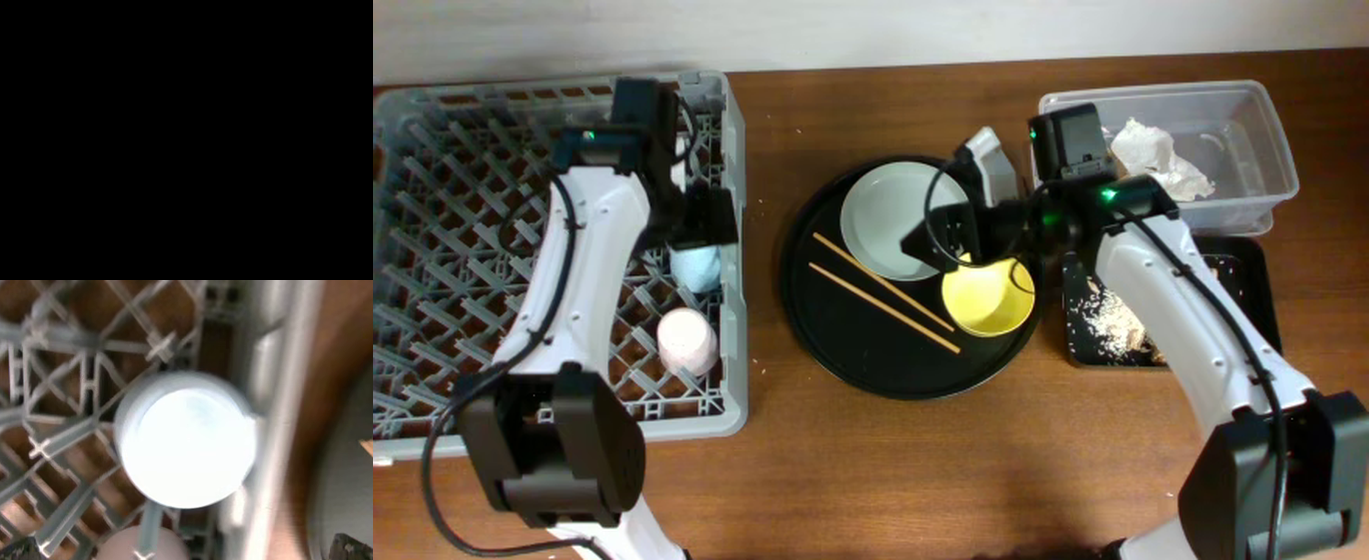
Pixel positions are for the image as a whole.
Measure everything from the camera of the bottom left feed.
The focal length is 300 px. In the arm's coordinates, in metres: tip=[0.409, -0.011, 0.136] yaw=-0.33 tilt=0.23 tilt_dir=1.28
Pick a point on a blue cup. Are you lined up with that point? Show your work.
Blue cup: pixel (184, 439)
Where the gripper would land: (186, 503)
Offset right in the image ~ -0.001 m
Offset up in the image ~ 0.029 m
Image right, in the arm's axes = (cos(yaw), sin(yaw)) = (cos(-0.33), sin(-0.33)) = (0.946, -0.324)
Image up, in the arm's axes = (-sin(yaw), cos(yaw)) = (0.324, 0.946)
Move = offset right * image right + offset up * image up = -0.001 * (0.946, -0.324) + 0.029 * (0.324, 0.946) = (0.008, 0.028) m
Goal = tip + move = (0.409, -0.011) + (0.008, 0.028) = (0.417, 0.017) m
Length of the move = sqrt(0.008**2 + 0.028**2) = 0.029 m
Lined up (within 0.02 m)? 0.029 >= 0.02, so no
